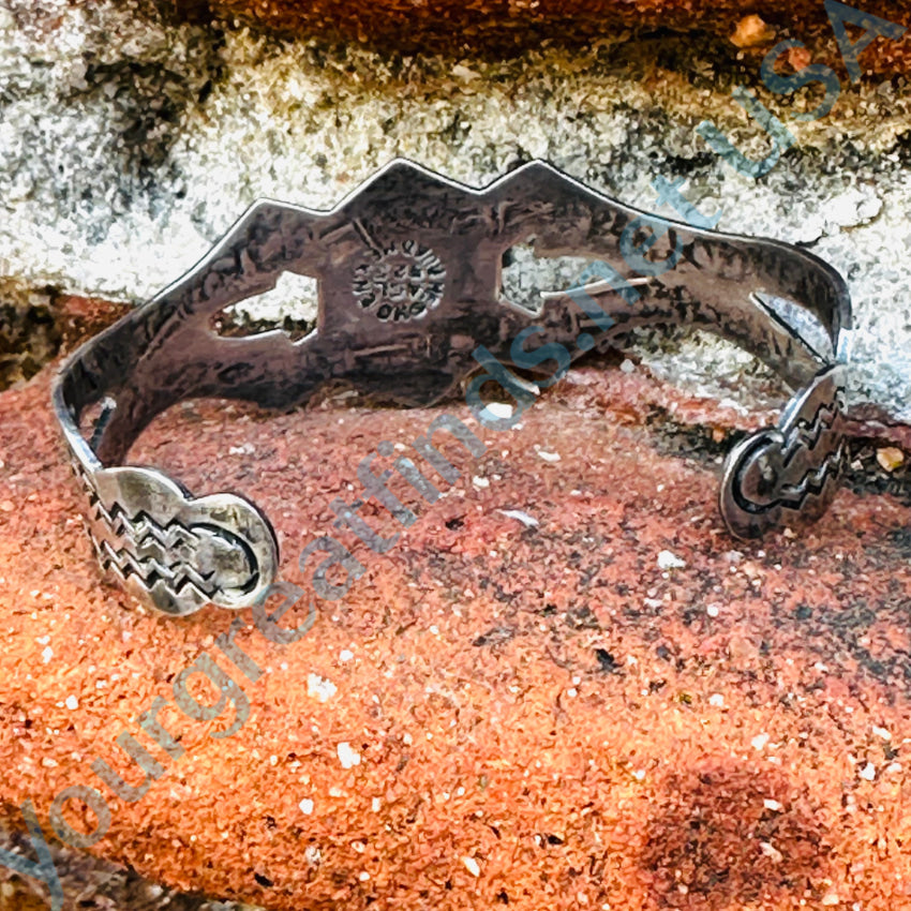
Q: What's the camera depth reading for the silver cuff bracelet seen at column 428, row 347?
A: Its depth is about 15.4 cm.
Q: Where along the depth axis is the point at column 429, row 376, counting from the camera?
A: 15.4 cm.
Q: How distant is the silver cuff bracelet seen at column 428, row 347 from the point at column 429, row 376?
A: ~0.2 cm
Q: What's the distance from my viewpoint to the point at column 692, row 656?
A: It's roughly 12.8 cm from the lens.
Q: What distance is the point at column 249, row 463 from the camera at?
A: About 14.6 cm from the camera.
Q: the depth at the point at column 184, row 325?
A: That's 14.4 cm.
